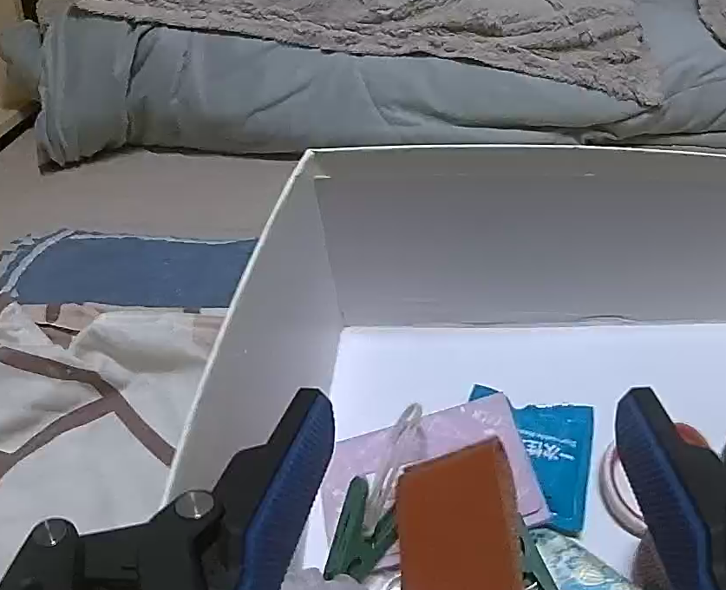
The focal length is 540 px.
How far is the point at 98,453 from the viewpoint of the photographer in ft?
0.872

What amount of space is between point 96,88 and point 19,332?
12.74 inches

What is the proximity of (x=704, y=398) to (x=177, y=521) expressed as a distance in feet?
0.872

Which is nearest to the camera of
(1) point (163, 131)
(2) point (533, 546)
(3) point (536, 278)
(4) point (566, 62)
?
(2) point (533, 546)

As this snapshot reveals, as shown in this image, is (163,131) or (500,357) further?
(163,131)

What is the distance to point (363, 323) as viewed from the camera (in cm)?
31.0

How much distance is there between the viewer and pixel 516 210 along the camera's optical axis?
0.801ft

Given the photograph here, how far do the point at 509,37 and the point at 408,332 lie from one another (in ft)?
1.221

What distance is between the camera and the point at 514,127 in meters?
0.514

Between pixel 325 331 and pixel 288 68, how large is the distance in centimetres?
35.0

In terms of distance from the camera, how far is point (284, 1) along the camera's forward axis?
1.659ft

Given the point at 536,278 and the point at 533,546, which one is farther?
the point at 536,278

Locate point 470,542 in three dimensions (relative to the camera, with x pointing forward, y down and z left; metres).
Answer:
(0.176, 0.090, -0.035)

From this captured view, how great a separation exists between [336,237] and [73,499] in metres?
0.203

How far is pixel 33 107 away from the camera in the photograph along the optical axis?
67.4 cm

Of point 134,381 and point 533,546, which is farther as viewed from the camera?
point 134,381

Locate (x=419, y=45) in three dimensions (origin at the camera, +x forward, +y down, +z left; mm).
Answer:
(509, -258, -51)

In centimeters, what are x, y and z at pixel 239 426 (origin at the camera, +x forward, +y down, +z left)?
(16.7, 4.2, 4.1)

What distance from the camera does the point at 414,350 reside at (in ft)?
0.967

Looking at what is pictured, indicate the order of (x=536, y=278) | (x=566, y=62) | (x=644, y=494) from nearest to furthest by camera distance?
(x=644, y=494) → (x=536, y=278) → (x=566, y=62)

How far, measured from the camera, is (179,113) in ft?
1.707

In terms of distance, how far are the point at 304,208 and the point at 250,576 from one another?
0.182 meters

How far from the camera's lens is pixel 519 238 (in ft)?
0.836
